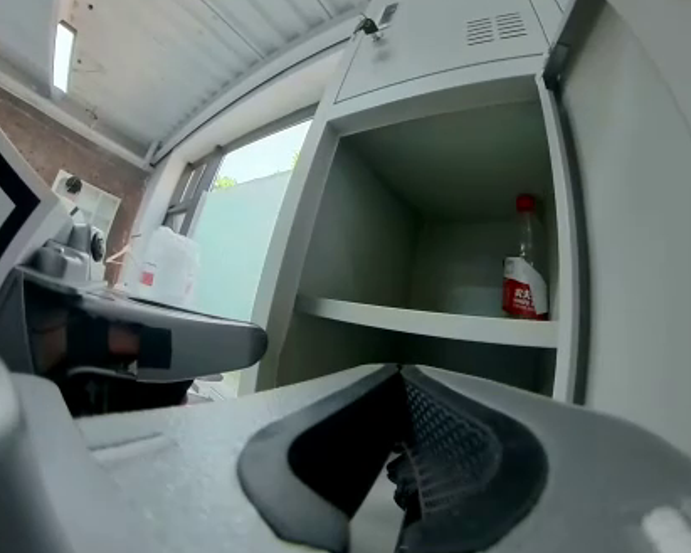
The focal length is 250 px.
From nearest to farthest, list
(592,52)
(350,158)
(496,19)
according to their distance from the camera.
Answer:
1. (592,52)
2. (496,19)
3. (350,158)

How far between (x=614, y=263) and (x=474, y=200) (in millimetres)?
388

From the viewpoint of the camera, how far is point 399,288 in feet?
1.768

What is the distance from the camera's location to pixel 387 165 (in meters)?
0.381

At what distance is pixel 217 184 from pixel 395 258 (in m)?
2.641

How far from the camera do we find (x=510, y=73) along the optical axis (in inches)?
5.95

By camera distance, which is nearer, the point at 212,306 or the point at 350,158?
the point at 350,158

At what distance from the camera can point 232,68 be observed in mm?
1796

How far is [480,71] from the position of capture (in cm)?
17.1

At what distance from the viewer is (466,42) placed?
0.187 meters

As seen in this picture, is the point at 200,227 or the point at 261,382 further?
the point at 200,227

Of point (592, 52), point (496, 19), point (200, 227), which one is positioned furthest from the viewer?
point (200, 227)

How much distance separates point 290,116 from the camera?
1884 millimetres

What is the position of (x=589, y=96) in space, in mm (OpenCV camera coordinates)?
(151, -114, 89)

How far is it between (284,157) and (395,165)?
1.755 m

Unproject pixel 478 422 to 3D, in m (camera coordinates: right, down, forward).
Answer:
(0.034, 0.042, 0.060)

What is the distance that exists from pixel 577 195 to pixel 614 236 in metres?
0.043

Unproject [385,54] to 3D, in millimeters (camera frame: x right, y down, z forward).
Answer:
(39, -291, 259)

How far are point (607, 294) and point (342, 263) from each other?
0.322 metres

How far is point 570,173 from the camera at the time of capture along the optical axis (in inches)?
4.52

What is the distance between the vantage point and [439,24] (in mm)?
217

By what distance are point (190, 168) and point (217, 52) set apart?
182.9cm
